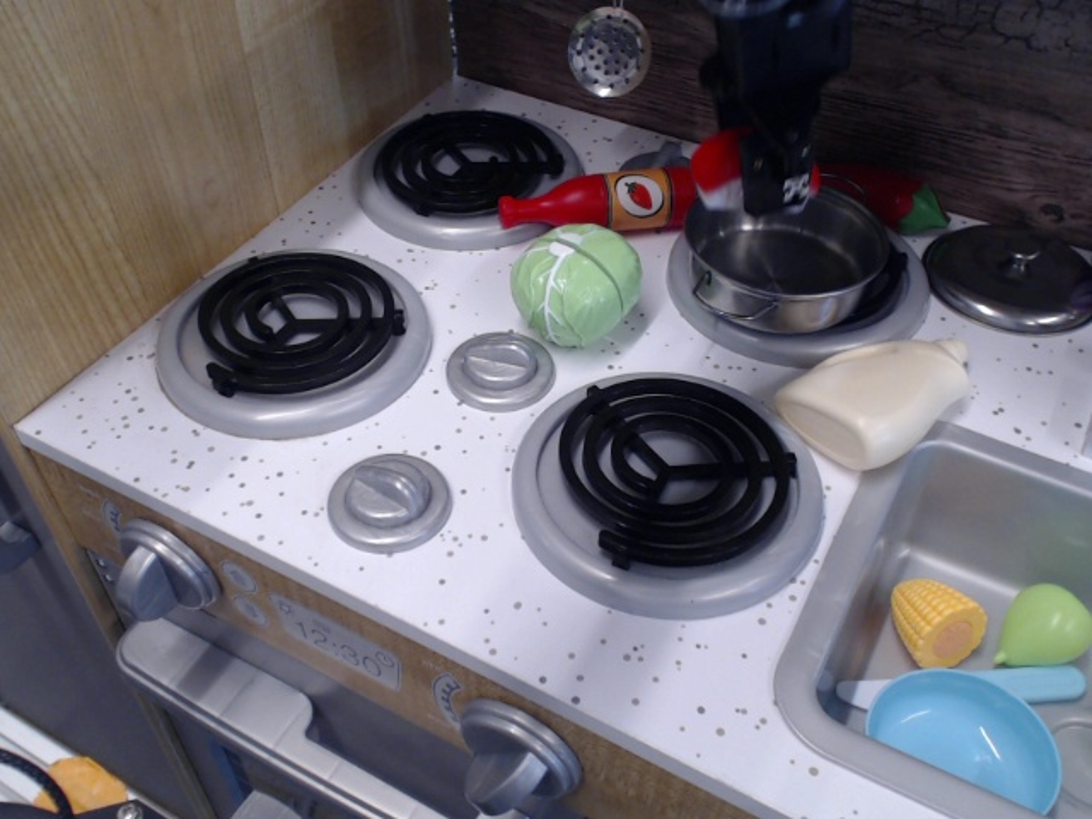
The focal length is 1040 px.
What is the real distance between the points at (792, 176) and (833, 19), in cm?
6.2
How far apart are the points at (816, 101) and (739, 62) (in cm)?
3.9
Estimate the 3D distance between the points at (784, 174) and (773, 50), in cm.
4.9
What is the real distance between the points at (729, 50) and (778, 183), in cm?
5.8
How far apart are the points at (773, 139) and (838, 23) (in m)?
0.050
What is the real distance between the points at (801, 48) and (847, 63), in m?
0.024
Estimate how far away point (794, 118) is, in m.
0.430
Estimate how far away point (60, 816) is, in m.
0.270
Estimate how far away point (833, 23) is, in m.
0.409
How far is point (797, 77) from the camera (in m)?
0.428
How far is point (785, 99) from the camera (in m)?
0.437
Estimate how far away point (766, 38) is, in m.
0.409
